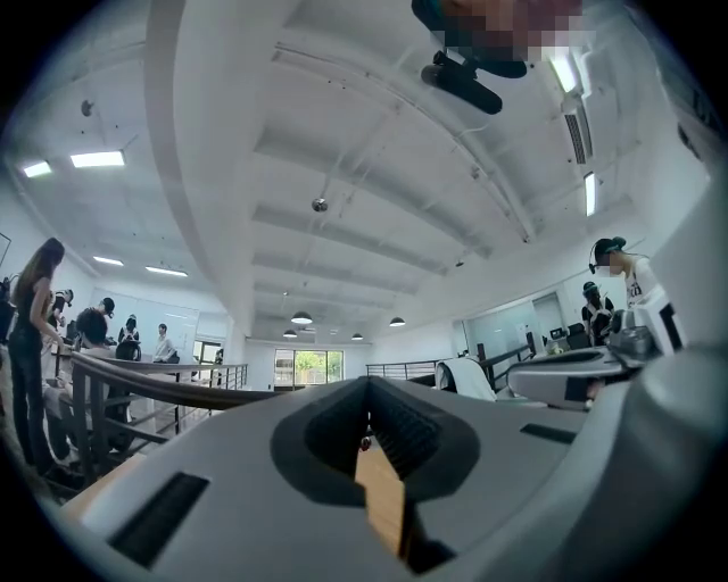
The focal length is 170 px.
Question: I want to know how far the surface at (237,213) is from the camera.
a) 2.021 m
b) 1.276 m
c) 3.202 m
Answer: a

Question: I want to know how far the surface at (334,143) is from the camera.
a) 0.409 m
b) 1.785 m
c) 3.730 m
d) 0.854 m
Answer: b

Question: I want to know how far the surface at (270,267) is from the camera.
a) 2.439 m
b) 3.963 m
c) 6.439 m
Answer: b

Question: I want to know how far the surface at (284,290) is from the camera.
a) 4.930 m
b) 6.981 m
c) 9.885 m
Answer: a

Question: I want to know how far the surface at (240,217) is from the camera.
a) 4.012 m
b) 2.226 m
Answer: b

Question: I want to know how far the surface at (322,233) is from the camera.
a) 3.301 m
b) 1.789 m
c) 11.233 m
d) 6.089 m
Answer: a

